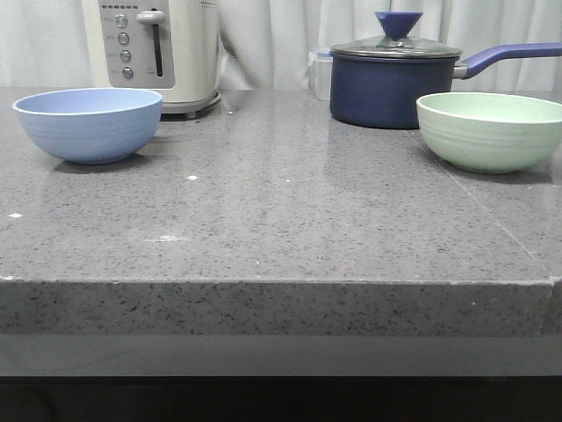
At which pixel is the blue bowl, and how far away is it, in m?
(86, 126), 0.371 m
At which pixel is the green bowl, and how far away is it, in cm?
(480, 132), 35.5 cm
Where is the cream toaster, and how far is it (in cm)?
(168, 49), 54.3 cm
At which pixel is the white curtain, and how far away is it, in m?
(263, 44), 0.837 m
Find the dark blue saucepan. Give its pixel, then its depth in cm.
(370, 92), 53.3 cm
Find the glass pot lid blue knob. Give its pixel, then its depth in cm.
(399, 24), 55.1 cm
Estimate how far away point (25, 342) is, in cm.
28.4
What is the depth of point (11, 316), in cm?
25.4
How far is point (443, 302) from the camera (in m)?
0.249
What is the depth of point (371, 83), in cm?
53.0
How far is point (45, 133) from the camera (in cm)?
37.4
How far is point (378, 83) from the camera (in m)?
0.527
